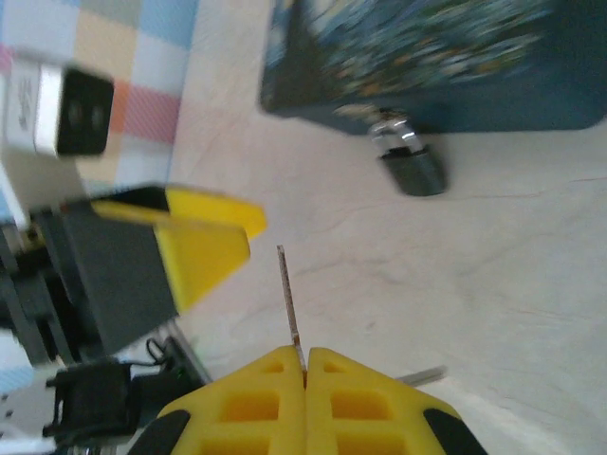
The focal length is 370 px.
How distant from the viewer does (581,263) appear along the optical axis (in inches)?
6.06

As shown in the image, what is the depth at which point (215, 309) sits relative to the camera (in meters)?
0.44

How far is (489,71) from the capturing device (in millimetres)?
116

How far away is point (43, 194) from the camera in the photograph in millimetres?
174

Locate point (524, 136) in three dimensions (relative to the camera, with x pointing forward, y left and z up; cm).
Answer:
(17.7, -10.8, 4.4)

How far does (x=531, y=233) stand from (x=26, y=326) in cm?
22.2

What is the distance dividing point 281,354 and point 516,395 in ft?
0.47

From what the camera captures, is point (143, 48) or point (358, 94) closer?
point (358, 94)

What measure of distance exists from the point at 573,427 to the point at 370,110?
160mm

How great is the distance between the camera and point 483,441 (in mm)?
180

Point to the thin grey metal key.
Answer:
(287, 289)

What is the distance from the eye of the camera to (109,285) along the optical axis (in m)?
0.14

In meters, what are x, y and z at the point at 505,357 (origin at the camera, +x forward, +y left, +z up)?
(0.175, -0.097, -0.061)

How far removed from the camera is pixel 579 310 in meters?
0.15

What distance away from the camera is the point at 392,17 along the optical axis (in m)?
0.15

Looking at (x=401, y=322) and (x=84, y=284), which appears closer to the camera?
(x=84, y=284)

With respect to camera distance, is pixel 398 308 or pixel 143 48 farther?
pixel 143 48

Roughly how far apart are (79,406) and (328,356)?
409mm
